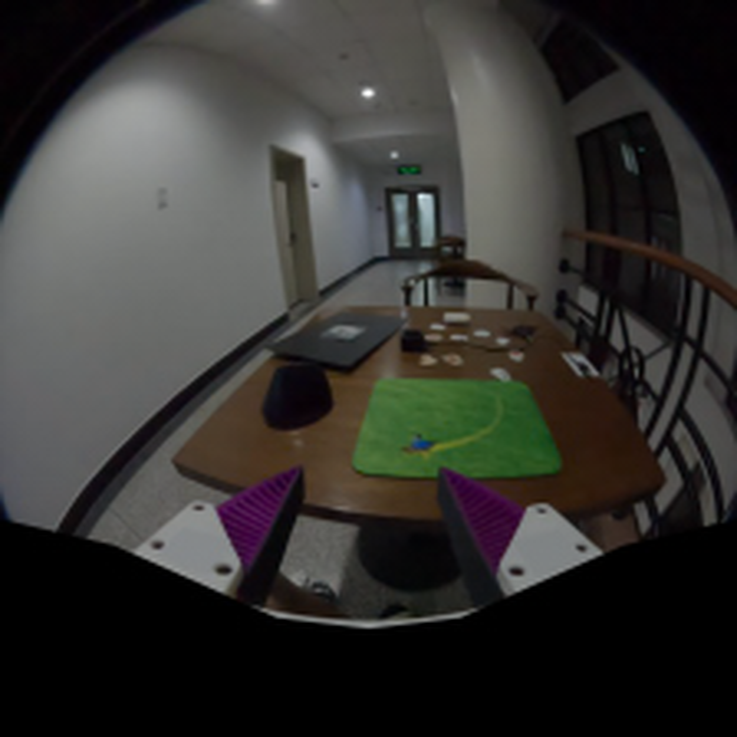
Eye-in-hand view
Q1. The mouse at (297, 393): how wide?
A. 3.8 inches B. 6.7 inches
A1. A

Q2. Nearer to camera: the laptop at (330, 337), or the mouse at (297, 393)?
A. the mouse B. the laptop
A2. A

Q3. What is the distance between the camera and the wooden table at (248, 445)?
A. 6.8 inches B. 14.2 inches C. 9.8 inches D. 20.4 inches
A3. B

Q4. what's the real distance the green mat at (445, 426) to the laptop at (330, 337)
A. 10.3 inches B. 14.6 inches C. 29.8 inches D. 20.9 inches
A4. B

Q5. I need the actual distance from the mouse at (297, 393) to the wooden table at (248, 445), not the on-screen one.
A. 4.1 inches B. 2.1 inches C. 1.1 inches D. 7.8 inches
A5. A

